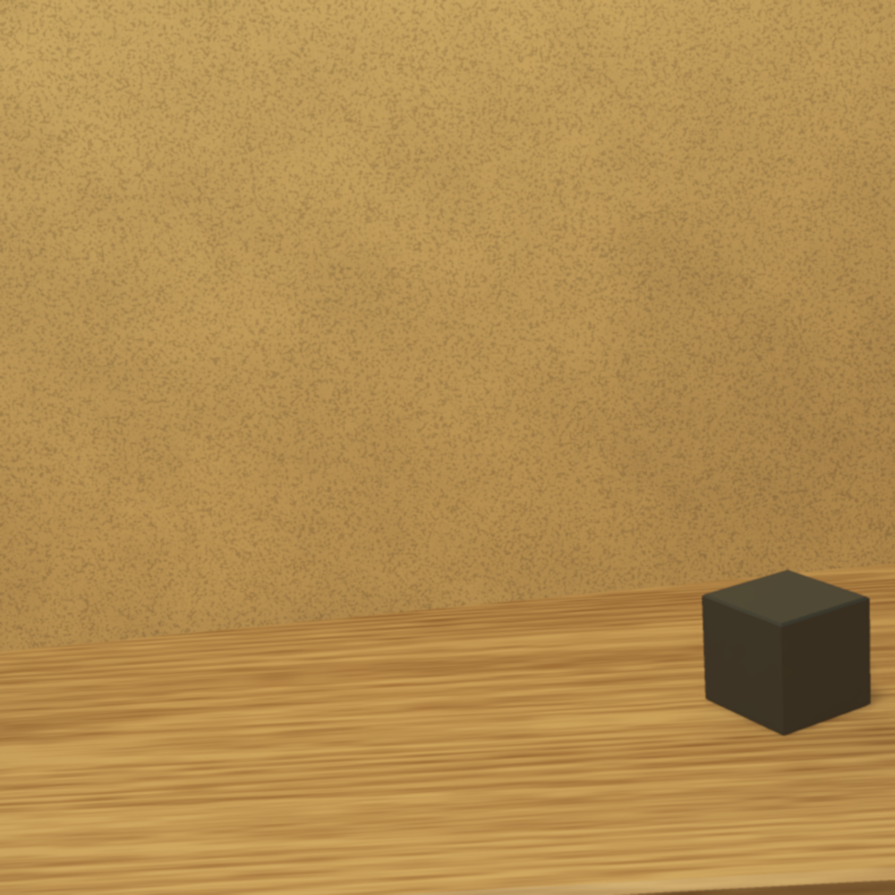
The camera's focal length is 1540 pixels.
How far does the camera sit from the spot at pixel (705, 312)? 530 mm.
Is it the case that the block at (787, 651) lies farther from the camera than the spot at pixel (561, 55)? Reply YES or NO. NO.
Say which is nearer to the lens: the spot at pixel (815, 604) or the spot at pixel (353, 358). The spot at pixel (815, 604).
